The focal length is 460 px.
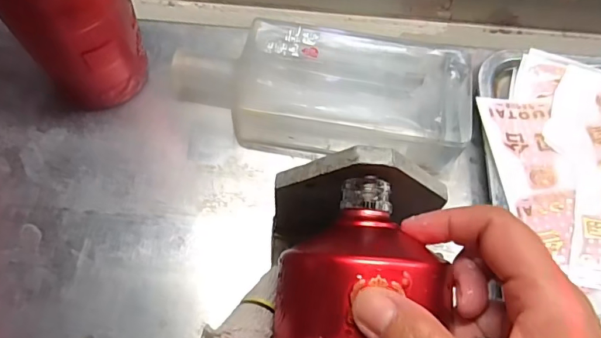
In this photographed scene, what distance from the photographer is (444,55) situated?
0.359 metres

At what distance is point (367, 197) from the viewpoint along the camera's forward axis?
230mm

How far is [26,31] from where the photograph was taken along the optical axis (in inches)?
12.07

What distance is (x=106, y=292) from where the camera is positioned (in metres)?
0.316

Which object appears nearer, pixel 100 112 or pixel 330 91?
pixel 330 91

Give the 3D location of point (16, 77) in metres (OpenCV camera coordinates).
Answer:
(-0.239, -0.077, 0.388)

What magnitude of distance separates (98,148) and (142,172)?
4.1 cm

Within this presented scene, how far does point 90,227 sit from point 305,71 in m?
0.193

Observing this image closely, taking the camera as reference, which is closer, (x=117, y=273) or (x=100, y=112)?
(x=117, y=273)

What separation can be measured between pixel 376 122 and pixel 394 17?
18.6 cm

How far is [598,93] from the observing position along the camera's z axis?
39.4 cm

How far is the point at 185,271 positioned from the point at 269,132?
117mm

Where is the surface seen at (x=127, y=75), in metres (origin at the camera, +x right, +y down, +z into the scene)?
(-0.133, -0.072, 0.355)

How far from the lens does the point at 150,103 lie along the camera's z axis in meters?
0.383

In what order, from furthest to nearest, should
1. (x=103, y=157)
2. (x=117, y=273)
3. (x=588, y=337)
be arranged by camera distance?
(x=103, y=157), (x=117, y=273), (x=588, y=337)

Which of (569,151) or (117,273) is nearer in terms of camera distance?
(117,273)

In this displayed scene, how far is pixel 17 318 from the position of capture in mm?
305

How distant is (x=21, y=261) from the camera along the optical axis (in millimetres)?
322

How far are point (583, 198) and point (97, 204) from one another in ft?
1.211

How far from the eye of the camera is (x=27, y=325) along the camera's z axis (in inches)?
11.96

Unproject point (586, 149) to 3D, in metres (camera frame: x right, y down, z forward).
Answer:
(0.231, -0.016, 0.374)

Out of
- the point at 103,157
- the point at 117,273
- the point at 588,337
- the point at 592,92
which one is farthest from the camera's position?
the point at 592,92

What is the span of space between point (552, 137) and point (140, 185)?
0.330m
